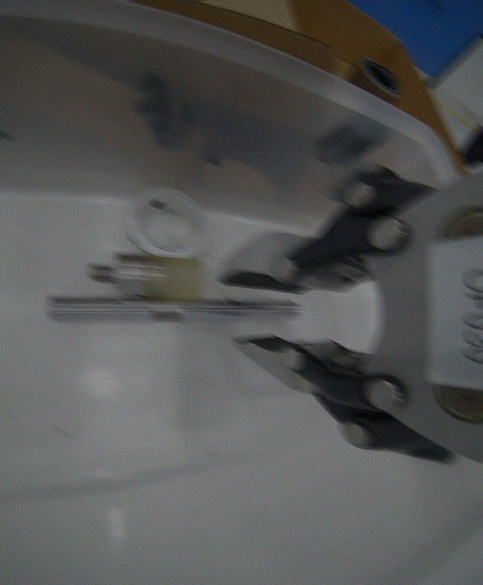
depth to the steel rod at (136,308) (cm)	13.0
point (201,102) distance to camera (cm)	10.4
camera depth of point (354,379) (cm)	6.7
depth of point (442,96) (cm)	205.8
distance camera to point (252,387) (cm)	15.4
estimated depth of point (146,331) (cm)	13.8
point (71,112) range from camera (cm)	9.9
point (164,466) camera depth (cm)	12.7
